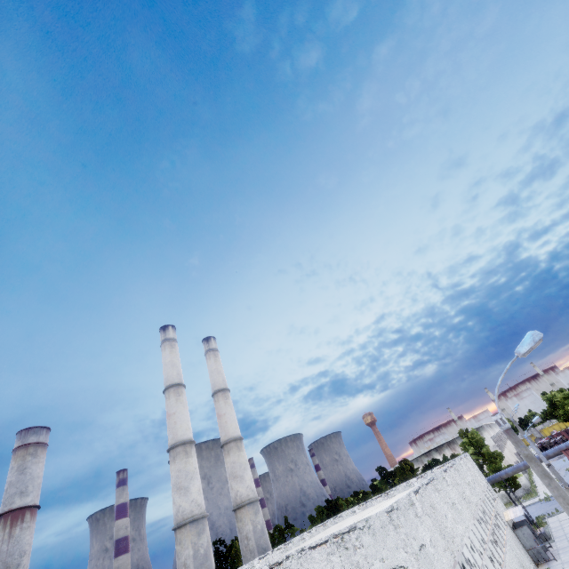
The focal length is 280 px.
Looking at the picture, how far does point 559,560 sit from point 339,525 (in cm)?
1717

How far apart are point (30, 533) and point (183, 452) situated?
48.7 m

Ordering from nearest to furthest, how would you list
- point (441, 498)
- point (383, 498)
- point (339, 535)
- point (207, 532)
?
point (339, 535) < point (441, 498) < point (207, 532) < point (383, 498)

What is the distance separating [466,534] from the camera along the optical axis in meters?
15.6

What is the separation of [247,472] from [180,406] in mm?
10264

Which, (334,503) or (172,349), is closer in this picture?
(172,349)

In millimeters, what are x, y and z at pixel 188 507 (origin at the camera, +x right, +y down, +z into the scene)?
(-8188, 19081, 24375)

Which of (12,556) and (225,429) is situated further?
(12,556)

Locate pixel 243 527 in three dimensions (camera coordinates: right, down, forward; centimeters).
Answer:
(-403, 2368, 2770)

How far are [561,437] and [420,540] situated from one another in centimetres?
7368

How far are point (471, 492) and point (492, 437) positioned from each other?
3756 cm

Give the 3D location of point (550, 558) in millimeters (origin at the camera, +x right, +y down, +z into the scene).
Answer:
(20854, 21481, 22281)

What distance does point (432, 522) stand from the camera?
13.3 metres

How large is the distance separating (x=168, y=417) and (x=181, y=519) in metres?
8.89

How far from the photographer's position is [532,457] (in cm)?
745

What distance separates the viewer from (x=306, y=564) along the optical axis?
11.8 m

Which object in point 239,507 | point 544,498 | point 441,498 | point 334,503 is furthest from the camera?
point 334,503

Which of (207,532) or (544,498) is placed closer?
(207,532)

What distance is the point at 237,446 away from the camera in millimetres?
32406

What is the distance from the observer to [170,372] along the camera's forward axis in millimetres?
32594

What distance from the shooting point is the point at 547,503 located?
115ft

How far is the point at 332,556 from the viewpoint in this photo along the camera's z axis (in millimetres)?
11375

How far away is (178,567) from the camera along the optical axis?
73.2 feet
